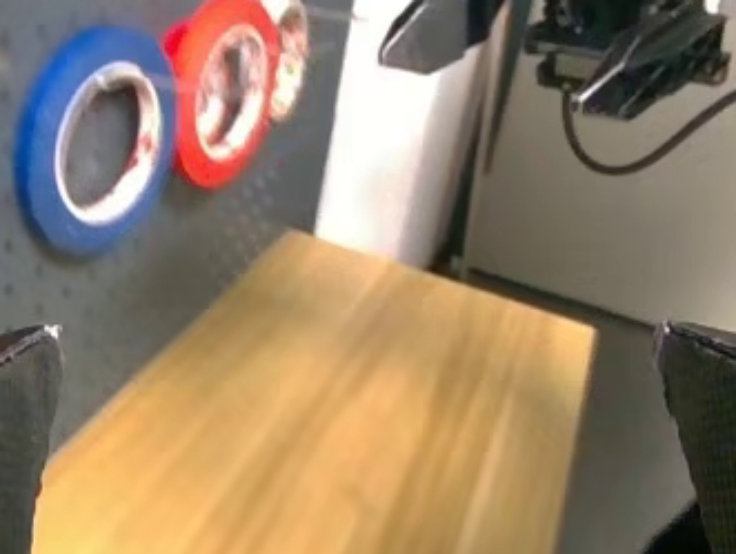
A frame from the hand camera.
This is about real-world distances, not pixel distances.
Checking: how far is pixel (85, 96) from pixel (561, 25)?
208 millimeters.

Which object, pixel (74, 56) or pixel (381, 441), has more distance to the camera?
Pixel (381, 441).

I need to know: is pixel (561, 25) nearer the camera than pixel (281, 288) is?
Yes.

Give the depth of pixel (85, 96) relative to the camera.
386 millimeters.

